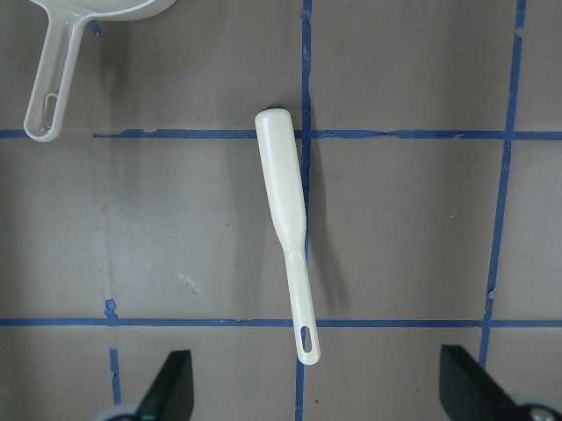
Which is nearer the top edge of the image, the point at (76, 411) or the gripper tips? the gripper tips
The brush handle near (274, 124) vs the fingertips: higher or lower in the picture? higher
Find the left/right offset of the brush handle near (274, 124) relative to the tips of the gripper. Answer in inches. left by 0.9 inches
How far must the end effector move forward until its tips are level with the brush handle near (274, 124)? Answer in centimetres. 29.2 centimetres
